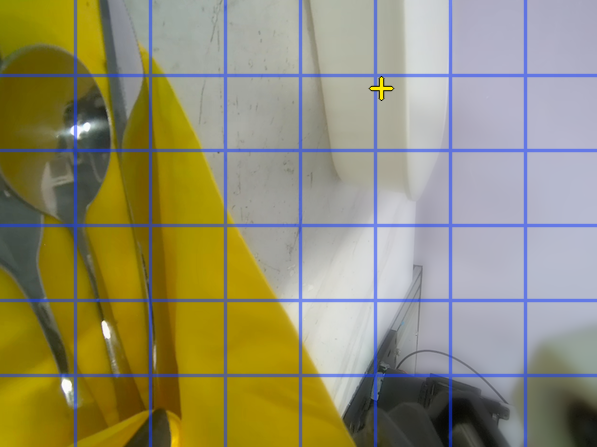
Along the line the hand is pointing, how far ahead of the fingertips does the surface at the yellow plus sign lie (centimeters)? approx. 17.3 cm
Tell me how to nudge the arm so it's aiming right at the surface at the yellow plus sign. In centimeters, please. right: 7.6 cm; up: 7.9 cm
